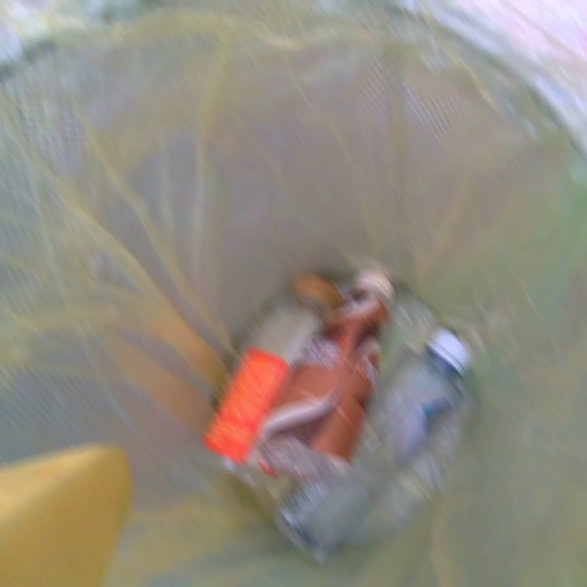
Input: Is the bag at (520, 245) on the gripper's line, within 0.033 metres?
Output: No.
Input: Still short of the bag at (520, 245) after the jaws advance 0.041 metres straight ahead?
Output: Yes.
